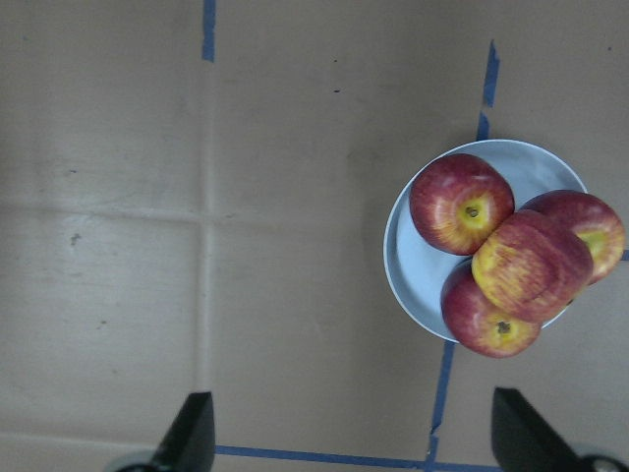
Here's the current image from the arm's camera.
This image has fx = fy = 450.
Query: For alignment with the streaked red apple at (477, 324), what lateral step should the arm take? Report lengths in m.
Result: Right: 0.114m.
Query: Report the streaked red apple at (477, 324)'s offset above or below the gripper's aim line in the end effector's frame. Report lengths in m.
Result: Down: 0.029m.
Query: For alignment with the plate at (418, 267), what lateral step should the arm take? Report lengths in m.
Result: Right: 0.078m.
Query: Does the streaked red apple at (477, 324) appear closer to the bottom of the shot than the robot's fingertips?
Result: No.
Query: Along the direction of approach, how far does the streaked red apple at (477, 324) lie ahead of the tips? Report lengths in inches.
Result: 7.7in.
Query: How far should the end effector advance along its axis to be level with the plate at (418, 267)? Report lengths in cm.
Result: 24.9cm.
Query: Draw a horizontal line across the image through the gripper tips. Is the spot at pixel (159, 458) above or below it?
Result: Below.
